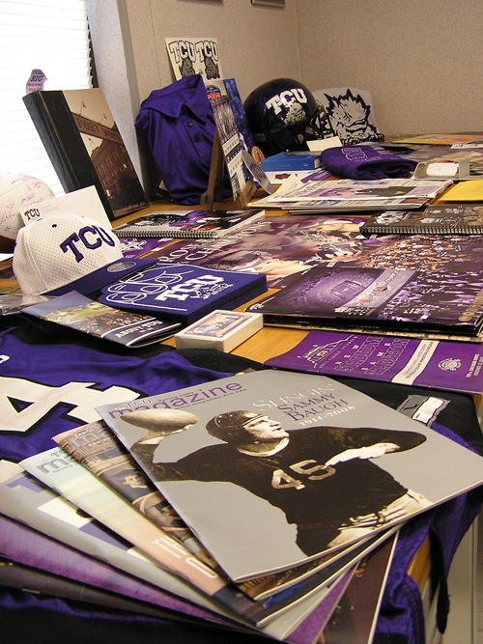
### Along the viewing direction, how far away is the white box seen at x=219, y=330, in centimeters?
117.6 centimeters

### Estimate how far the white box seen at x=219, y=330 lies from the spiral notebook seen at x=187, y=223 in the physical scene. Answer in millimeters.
570 millimeters

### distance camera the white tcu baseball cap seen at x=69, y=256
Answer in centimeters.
135.3 centimeters

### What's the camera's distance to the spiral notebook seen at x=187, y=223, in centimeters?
170.4 centimeters

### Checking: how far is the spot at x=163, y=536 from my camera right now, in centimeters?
86.8 centimeters

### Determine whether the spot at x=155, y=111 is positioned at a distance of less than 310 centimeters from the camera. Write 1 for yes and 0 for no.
1

